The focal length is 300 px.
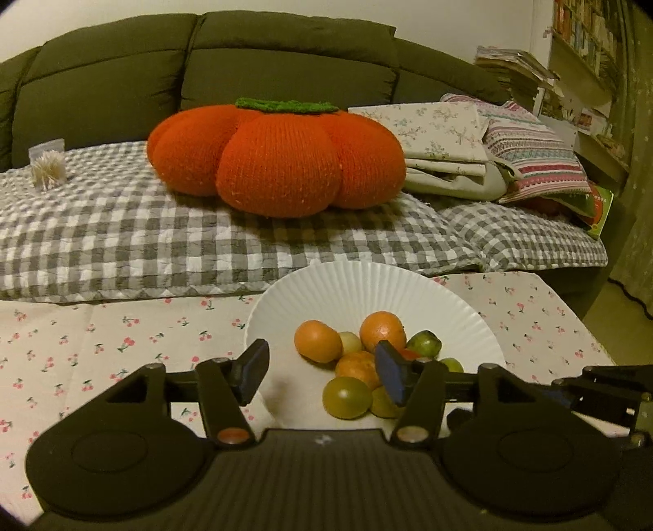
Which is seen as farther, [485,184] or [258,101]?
[485,184]

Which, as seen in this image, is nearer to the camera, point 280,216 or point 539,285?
point 280,216

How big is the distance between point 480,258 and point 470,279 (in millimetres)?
40

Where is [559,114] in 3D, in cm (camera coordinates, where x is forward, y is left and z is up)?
(108.6, -127.4, 86.1)

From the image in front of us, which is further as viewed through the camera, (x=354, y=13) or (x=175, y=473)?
(x=354, y=13)

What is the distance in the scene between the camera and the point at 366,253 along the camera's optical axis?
33.9 cm

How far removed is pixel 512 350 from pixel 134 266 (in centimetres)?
40.5

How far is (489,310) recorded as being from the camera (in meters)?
0.33

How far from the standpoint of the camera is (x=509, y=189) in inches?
20.54

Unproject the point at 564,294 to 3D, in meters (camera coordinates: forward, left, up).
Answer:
(0.563, -0.586, -0.049)

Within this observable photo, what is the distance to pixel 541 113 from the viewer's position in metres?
1.07

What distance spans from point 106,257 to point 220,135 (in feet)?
0.56

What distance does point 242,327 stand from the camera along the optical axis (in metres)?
0.26

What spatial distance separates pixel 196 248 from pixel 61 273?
15.8 centimetres

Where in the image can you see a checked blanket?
(163, 245)

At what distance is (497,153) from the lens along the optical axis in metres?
0.54

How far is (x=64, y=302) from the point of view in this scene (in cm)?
23.1

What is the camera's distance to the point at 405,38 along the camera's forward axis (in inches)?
33.10

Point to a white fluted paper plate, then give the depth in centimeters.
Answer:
[367,286], 29.3 centimeters

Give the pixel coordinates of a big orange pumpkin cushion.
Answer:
(278, 159)
